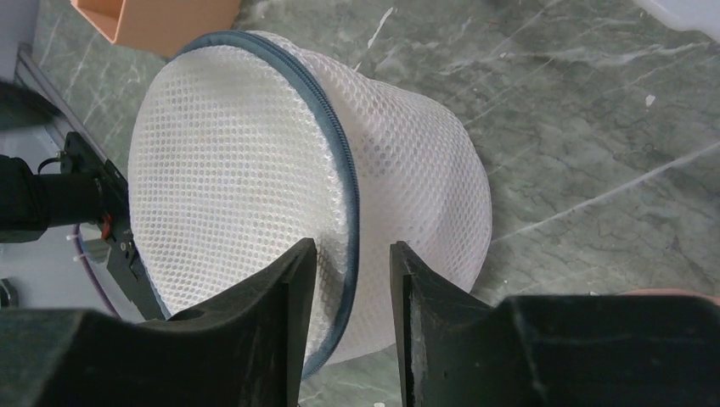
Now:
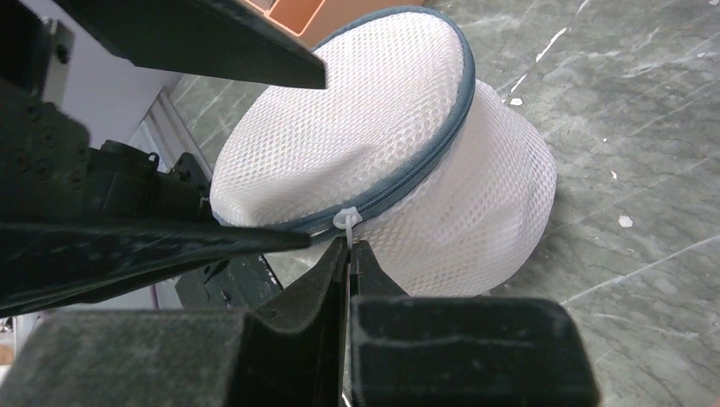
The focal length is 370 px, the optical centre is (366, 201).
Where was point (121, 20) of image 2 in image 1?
moved
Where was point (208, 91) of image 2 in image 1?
[70, 55]
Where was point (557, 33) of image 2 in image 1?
[385, 13]
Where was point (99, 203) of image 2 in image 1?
out of view
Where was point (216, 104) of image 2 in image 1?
[84, 72]
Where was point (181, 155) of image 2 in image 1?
[67, 135]
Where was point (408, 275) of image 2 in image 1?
hidden
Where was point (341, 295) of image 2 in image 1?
on the gripper
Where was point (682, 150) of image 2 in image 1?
[482, 157]
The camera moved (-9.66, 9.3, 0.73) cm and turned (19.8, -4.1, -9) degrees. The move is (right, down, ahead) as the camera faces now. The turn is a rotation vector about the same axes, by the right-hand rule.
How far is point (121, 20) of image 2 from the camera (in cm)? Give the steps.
Match in image 1: it moved, so can't triangulate
Estimated depth ≈ 10.2 cm
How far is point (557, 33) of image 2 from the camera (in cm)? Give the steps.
Match in image 1: (385, 13)
Lens distortion: small
Without the rotation = (385, 13) rotated by (-19.8, 4.1, 9) degrees = (426, 160)
Disparity in x = 426 - 557 = -131 px
Pixels from centre = 426 - 366 = 60 px
Depth = (focal length · move right - pixels from centre · move ahead) / disparity = (370 · (-9.66) - 60 · 0.73) / (-131) = (-3574.2 - 43.8) / (-131) = -3618 / (-131) = 27.6 cm
